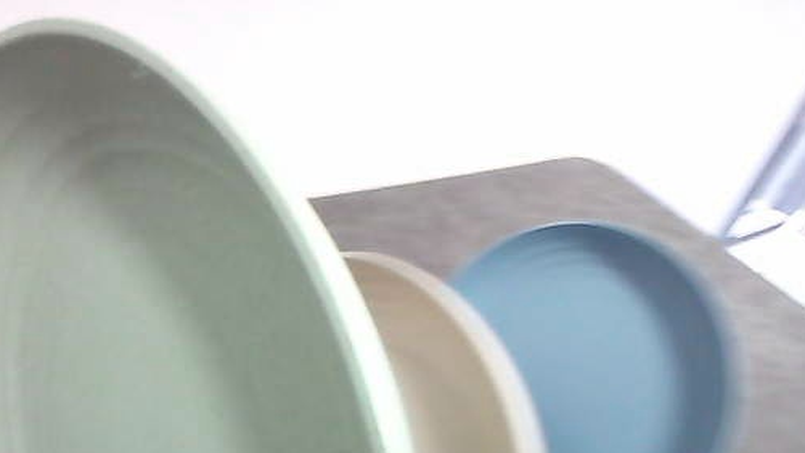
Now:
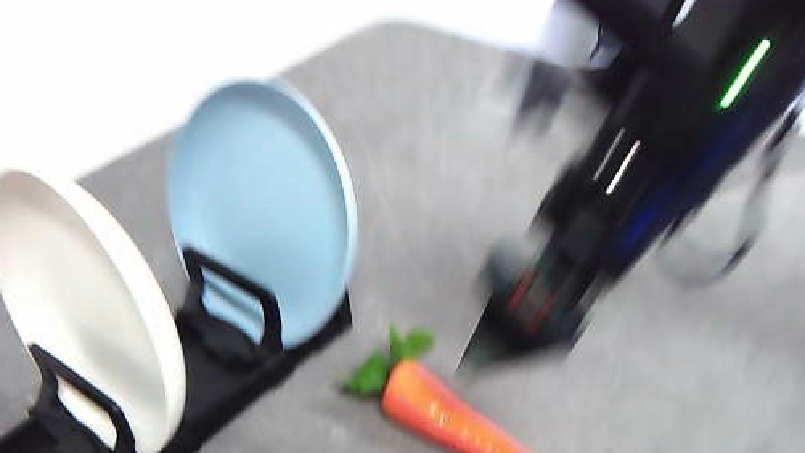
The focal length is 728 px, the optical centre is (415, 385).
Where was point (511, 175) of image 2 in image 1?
[744, 395]
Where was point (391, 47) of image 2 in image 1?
[598, 187]
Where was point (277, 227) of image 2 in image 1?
[563, 401]
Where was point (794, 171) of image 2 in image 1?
out of view
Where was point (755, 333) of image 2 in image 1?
out of view
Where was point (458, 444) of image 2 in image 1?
out of view
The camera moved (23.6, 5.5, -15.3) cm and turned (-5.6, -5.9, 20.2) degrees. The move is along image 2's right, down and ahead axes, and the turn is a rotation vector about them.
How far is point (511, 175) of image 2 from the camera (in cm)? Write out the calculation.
In image 1: (744, 395)
Lens distortion: small
Corrected for the turn = (744, 395) rotated by (5.6, 5.9, -20.2) degrees = (811, 188)
Parallax in x = 811 − 511 = 300 px
Pixels from centre = 811 − 415 = 396 px
Depth = (focal length × move right − pixels from centre × move ahead) ÷ parallax = (728 × 23.6 − 396 × (-15.3)) ÷ 300 = (17180.8 − (-6058.8)) ÷ 300 = 23239.6 ÷ 300 = 77.5 cm
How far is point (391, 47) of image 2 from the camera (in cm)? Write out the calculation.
In image 1: (598, 187)
Lens distortion: small
Corrected for the turn = (598, 187) rotated by (5.6, 5.9, -20.2) degrees = (588, 34)
Parallax in x = 588 − 391 = 197 px
Pixels from centre = 588 − 415 = 173 px
Depth = (focal length × move right − pixels from centre × move ahead) ÷ parallax = (728 × 23.6 − 173 × (-15.3)) ÷ 197 = (17180.8 − (-2646.9)) ÷ 197 = 19827.7 ÷ 197 = 100.6 cm
